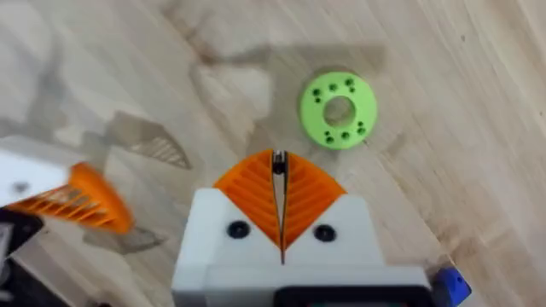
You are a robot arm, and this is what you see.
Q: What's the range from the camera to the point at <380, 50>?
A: 36.1 cm.
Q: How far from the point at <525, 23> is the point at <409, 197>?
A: 24.4 cm.
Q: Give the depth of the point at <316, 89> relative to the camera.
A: 35.6 cm.
